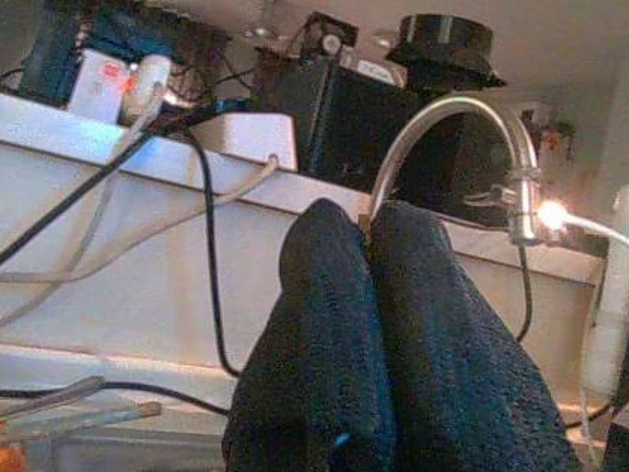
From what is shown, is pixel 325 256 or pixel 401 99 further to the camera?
pixel 401 99

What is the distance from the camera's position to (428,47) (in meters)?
0.780

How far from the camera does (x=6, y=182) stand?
46.7cm

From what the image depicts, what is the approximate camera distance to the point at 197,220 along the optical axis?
543 mm

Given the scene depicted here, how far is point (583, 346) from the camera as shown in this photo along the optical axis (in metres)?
0.728

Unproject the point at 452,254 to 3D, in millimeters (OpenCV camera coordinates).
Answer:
(18, 3, 82)

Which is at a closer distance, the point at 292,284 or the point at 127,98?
the point at 292,284

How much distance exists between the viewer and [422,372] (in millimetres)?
64

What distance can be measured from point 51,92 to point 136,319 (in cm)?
21.7

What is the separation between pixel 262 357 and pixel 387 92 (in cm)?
69.4

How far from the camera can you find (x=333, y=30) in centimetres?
82.9

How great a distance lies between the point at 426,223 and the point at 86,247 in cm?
45.1

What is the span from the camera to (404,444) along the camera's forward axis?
0.062 m

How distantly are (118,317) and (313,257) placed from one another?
0.477 metres

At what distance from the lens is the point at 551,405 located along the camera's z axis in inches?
2.60

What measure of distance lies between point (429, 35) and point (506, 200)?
456 millimetres

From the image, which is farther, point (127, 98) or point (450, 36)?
point (450, 36)

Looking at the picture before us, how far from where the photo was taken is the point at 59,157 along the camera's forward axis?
0.486 m

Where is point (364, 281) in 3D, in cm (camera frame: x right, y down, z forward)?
(0.6, 0.6, 7.8)

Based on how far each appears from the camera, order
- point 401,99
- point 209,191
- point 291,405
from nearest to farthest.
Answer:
point 291,405
point 209,191
point 401,99

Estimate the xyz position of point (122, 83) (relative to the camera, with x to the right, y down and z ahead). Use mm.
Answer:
(-177, -141, 553)

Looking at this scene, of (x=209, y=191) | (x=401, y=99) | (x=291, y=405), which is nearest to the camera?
(x=291, y=405)
